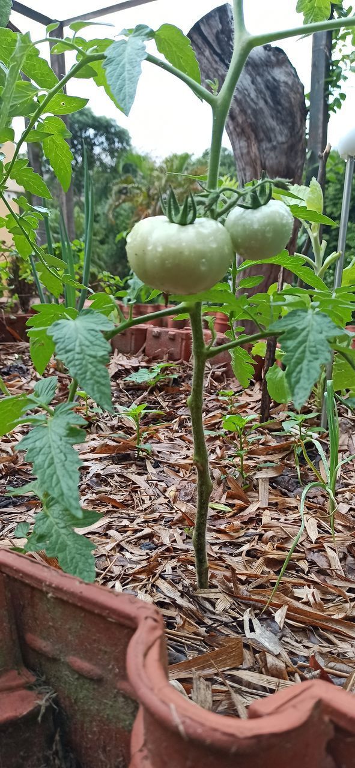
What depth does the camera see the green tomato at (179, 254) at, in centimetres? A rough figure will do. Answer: Somewhere near 39 cm.
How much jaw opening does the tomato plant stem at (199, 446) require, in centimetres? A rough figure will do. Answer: I'd say 1 cm.
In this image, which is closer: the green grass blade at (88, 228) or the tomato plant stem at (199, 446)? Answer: The tomato plant stem is nearer the lens.
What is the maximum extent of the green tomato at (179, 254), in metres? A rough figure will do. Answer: About 0.06 m.
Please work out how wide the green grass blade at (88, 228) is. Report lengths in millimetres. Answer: Somewhere near 10 mm.
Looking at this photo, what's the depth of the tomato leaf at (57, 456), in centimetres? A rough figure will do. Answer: Around 40 cm.
